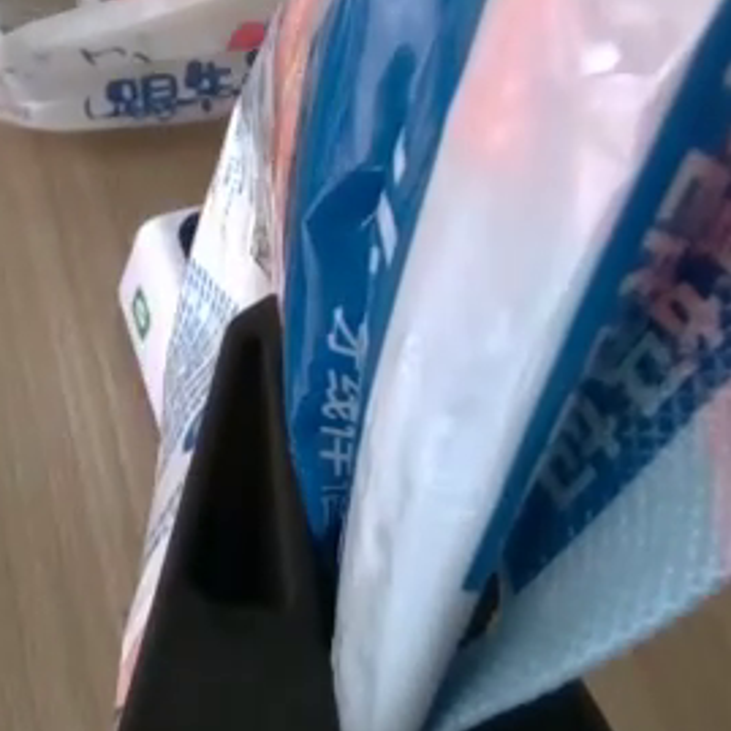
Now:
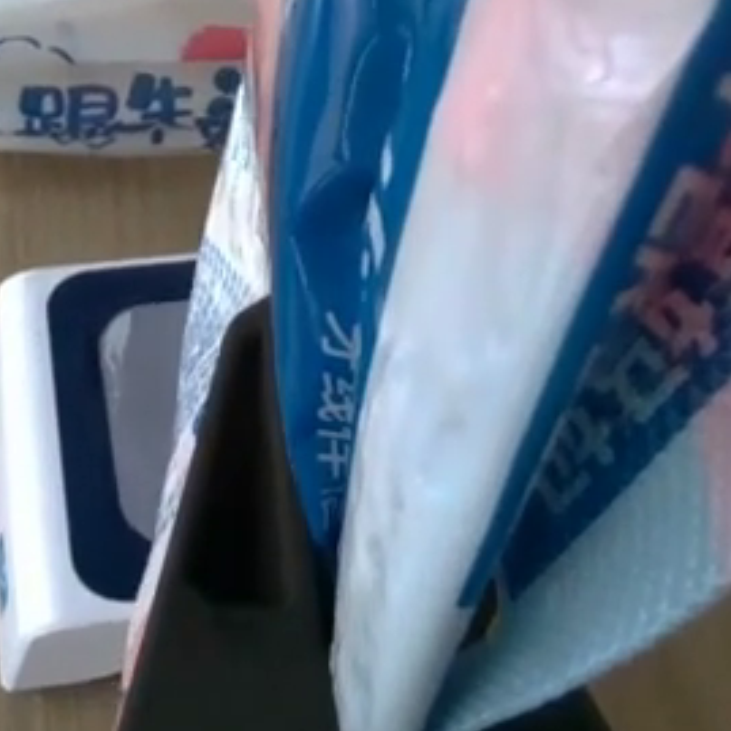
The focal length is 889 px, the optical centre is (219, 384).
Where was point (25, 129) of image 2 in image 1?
[113, 112]
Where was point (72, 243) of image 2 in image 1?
[155, 196]
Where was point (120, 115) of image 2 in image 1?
[181, 94]
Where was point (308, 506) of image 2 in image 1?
on the gripper
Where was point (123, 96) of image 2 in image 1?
[181, 79]
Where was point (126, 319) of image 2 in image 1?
hidden
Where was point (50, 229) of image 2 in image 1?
[138, 186]
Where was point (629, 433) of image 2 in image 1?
on the gripper
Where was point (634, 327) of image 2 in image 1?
on the gripper
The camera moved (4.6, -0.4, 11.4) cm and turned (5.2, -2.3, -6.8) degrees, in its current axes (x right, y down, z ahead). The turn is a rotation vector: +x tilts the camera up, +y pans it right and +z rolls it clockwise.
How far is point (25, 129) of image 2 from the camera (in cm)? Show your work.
In image 1: (113, 112)
Lens distortion: small
With the camera's turn undone = (113, 112) rotated by (-5.2, 2.3, 6.8) degrees = (178, 190)
Disparity in x = 178 - 25 = 153 px
Pixels from centre = 178 - 219 = -41 px
Depth = (focal length * move right - pixels from centre * move ahead) / disparity = (889 * 4.6 - (-41) * 11.4) / 153 = (4089.4 - (-467.4)) / 153 = 4556.8 / 153 = 29.8 cm
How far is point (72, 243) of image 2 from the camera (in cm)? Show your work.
In image 1: (155, 196)
Lens distortion: small
With the camera's turn undone = (155, 196) rotated by (-5.2, 2.3, 6.8) degrees = (209, 275)
Disparity in x = 209 - 72 = 137 px
Pixels from centre = 209 - 219 = -10 px
Depth = (focal length * move right - pixels from centre * move ahead) / disparity = (889 * 4.6 - (-10) * 11.4) / 137 = (4089.4 - (-114)) / 137 = 4203.4 / 137 = 30.7 cm
